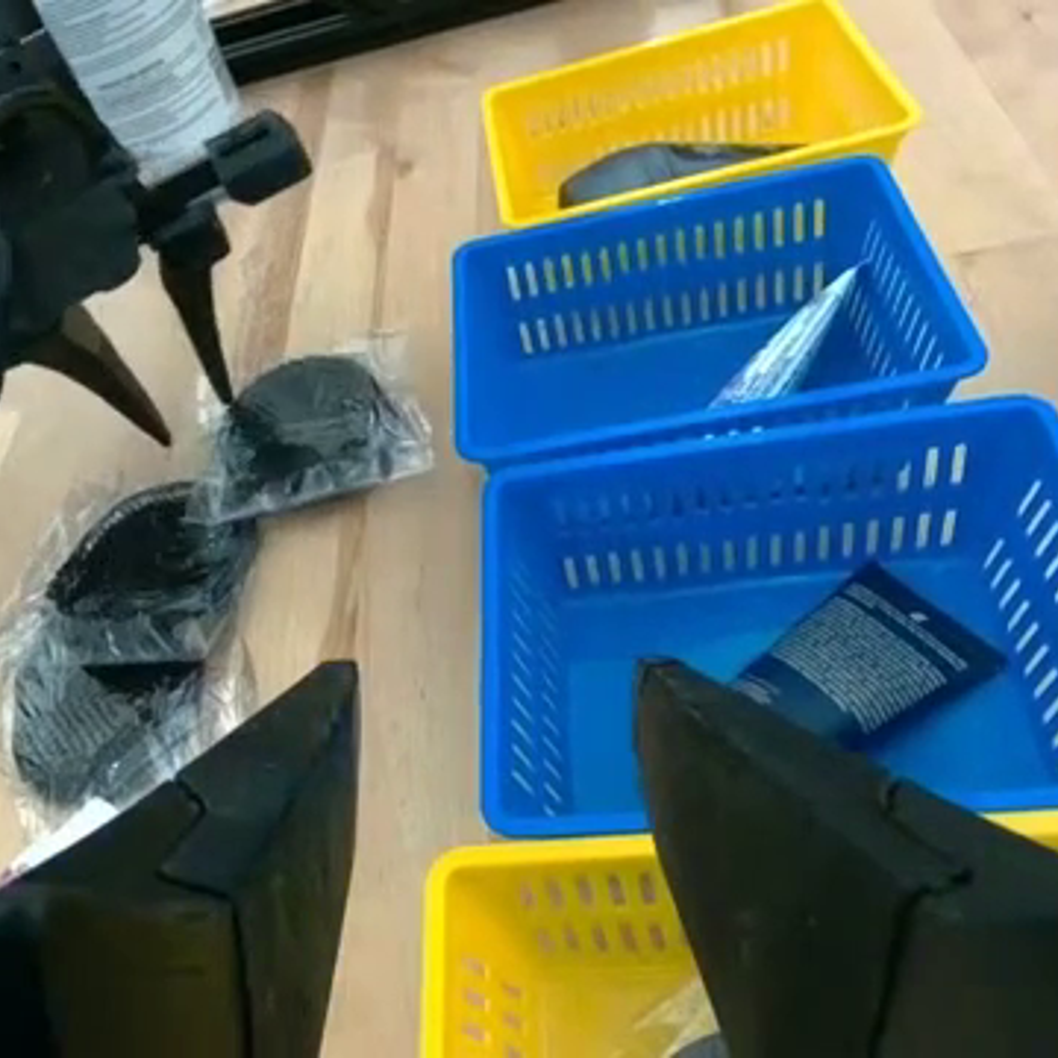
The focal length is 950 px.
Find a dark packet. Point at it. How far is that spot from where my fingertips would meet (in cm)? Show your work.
Where the fingertips would meet: pixel (492, 696), depth ≈ 10.9 cm
Dark packet: pixel (868, 653), depth ≈ 26.2 cm
Ahead = object depth - fingertip depth = 26.2 - 10.9 = 15.3 cm
Right of the fingertips ≈ 11.9 cm
Down from the fingertips ≈ 1.5 cm
Total distance = √(ahead² + right² + down²) = √(15.3² + 11.9² + 1.5²) = 19.4 cm
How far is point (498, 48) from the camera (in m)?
0.574
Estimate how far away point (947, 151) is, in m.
0.404
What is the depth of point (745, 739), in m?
0.082
